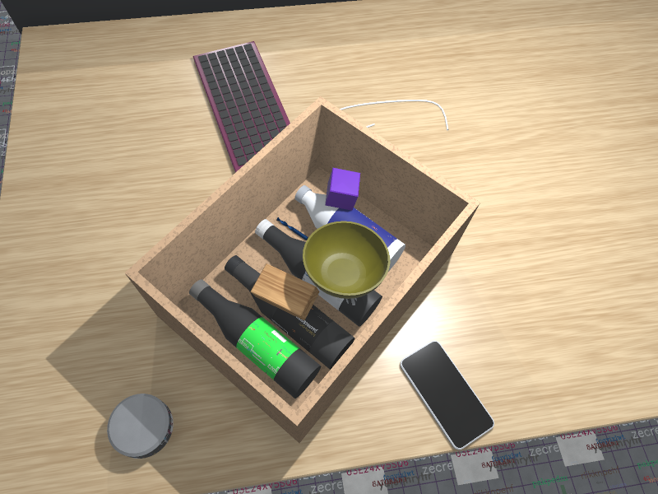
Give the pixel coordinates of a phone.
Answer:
[447,394]

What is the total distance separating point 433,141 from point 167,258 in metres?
0.56

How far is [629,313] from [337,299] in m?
0.49

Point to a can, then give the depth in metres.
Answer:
[140, 426], 0.748 metres

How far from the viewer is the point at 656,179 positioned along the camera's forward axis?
3.308ft

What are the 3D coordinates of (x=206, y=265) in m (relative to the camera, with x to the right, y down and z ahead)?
(-0.196, 0.030, 0.862)

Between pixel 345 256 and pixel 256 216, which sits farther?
pixel 256 216

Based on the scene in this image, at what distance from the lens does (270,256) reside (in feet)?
2.97

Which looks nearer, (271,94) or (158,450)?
(158,450)

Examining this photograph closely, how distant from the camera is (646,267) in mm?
925

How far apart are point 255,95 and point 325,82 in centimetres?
14.7

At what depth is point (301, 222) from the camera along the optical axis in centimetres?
93.7

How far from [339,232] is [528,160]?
1.477 ft

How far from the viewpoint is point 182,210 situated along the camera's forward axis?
37.16 inches

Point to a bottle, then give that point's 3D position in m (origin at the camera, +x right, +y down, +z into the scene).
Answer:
[303,332], at (-0.038, 0.126, 0.794)

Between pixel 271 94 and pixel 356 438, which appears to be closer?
pixel 356 438

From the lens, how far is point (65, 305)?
85.9 centimetres

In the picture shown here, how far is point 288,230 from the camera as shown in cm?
93.0

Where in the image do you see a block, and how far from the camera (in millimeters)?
(285, 291), 778 millimeters

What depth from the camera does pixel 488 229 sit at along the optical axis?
3.109 feet

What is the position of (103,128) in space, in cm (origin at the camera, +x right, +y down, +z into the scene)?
(-42.8, -22.5, 101.8)
